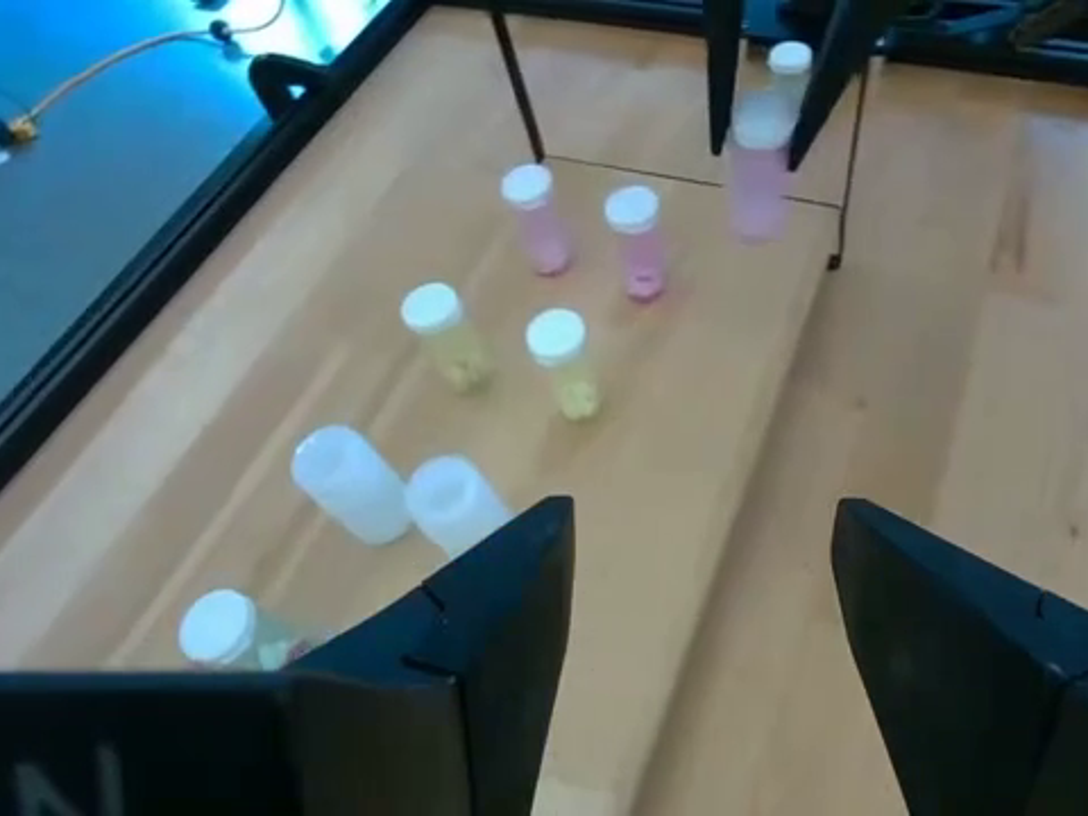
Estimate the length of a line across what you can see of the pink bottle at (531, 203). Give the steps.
True size ≈ 6.3 cm
Endpoints: (521, 165), (551, 274)
Size in the image = √((551 - 521)² + (274 - 165)²) = 113 px
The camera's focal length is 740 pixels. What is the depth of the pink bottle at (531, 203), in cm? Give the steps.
Distance from the camera = focal length × true size / size in the image = 740 × 6.3 / 113 = 41.3 cm
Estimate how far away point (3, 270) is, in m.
1.81
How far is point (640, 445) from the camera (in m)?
0.36
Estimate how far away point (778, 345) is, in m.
0.38
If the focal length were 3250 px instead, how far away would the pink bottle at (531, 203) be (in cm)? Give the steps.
Distance from the camera = focal length × true size / size in the image = 3250 × 6.3 / 113 = 181.2 cm
